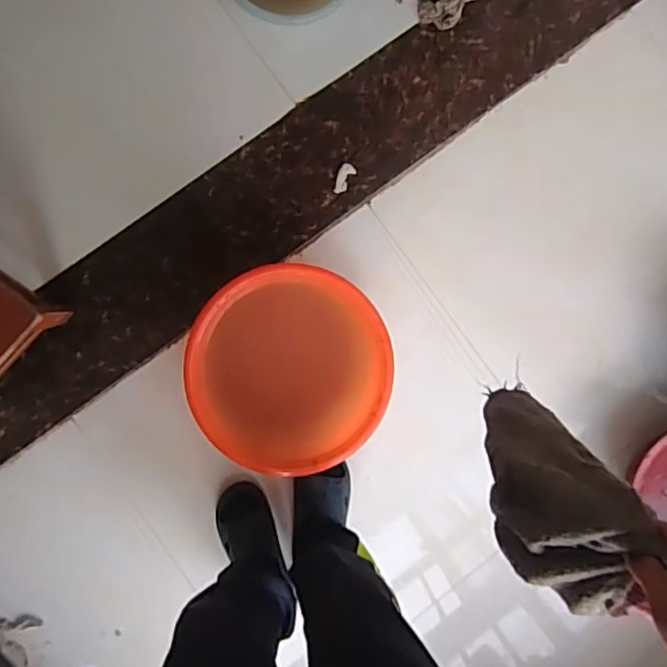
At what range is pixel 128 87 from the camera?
4.191 feet

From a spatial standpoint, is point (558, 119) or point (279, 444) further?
point (558, 119)

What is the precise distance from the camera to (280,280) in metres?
1.21

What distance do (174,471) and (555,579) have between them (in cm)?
89.7

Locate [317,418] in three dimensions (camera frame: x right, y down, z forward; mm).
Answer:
(-36, 164, 1241)

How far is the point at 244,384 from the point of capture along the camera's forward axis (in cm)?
121.8

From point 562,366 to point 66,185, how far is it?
4.111 ft

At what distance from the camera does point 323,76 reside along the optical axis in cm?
130.0

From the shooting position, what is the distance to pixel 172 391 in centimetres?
133.3

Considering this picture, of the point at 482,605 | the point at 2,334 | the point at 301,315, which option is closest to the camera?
the point at 2,334

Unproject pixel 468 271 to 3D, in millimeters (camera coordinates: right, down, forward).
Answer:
(321, -156, 1452)

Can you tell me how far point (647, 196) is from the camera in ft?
4.80

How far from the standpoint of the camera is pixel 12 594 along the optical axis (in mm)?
1309

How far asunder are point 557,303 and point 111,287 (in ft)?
3.46

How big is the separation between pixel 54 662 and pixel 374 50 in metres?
1.49

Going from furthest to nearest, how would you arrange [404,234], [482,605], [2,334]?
[482,605]
[404,234]
[2,334]

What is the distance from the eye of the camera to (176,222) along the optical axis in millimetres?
1286

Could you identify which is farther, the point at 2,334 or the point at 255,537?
the point at 255,537

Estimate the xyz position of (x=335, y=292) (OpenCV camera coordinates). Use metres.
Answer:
(0.003, -0.089, 1.223)

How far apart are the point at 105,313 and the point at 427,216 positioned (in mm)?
761

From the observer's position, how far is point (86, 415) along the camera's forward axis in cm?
130.2

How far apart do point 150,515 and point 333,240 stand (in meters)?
0.73
